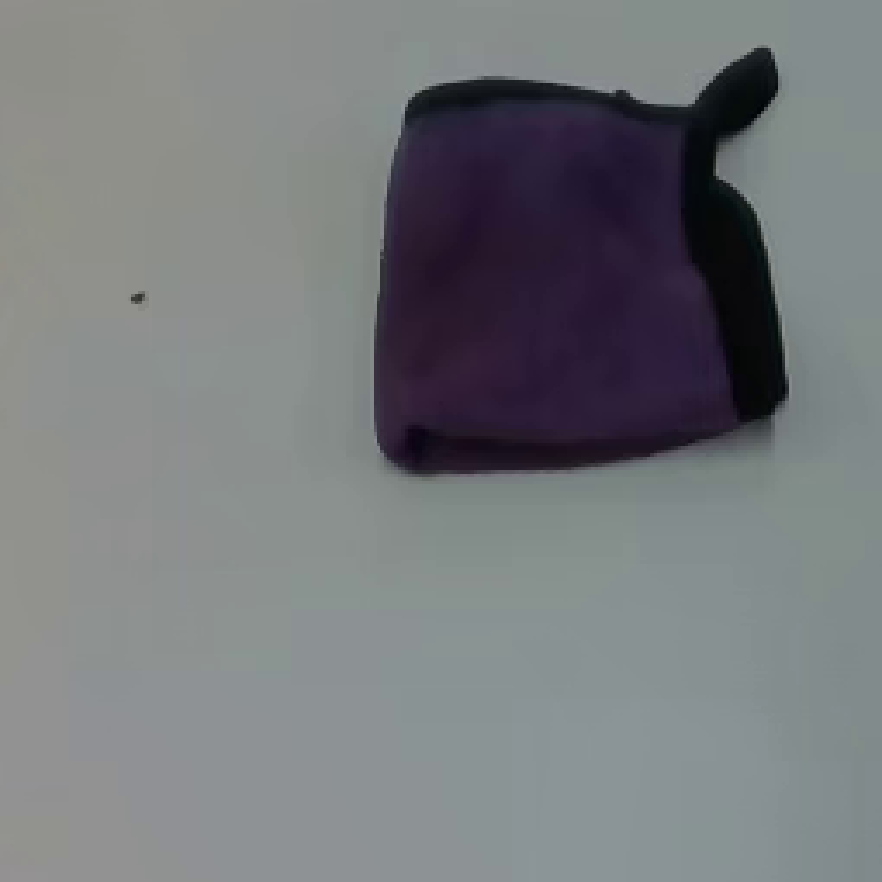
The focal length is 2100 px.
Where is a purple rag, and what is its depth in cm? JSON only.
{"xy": [575, 274], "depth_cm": 57.8}
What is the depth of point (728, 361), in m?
0.563
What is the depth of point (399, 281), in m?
0.578
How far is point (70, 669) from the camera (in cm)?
53.0
